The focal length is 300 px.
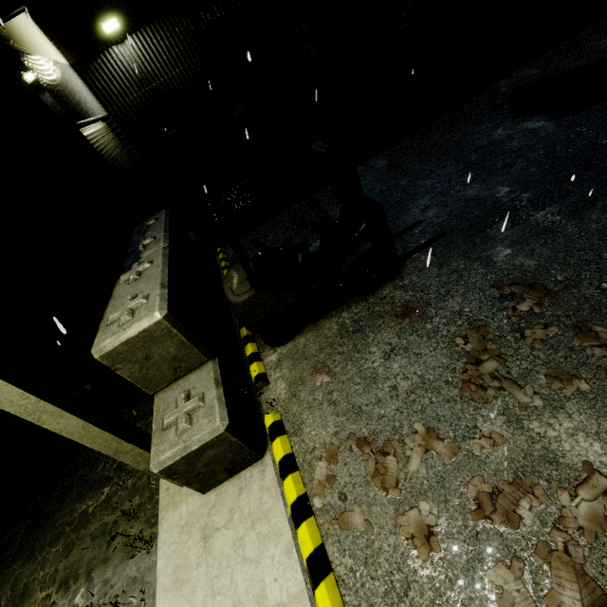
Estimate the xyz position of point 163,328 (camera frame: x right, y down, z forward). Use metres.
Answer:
(-1.60, 0.29, 3.47)

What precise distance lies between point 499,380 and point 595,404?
0.75 meters

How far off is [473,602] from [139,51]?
15.0 m

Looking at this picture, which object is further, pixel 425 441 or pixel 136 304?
pixel 136 304

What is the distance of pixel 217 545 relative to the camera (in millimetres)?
3355

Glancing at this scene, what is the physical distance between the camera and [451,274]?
450 cm

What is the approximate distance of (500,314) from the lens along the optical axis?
3.75 meters

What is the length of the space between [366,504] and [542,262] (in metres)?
3.72

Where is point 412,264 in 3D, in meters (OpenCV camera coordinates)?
(1.78, -0.65, 4.99)

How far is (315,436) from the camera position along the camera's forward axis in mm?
3652

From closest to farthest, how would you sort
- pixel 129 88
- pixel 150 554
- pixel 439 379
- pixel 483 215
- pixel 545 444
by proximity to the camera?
pixel 545 444 → pixel 439 379 → pixel 150 554 → pixel 483 215 → pixel 129 88

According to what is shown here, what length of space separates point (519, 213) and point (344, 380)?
151 inches

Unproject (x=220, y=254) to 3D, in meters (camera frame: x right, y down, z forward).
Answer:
(-2.16, -1.27, 7.91)

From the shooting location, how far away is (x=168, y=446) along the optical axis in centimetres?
332

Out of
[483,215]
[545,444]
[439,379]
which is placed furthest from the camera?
[483,215]

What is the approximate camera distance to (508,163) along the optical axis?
5773 mm

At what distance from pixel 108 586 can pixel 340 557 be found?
11.1 feet

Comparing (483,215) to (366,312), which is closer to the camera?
(366,312)

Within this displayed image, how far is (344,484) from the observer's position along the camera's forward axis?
125 inches

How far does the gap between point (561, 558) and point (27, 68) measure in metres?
10.4

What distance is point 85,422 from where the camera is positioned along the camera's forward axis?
9.58ft

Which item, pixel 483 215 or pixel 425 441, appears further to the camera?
pixel 483 215

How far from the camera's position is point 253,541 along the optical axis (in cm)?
324
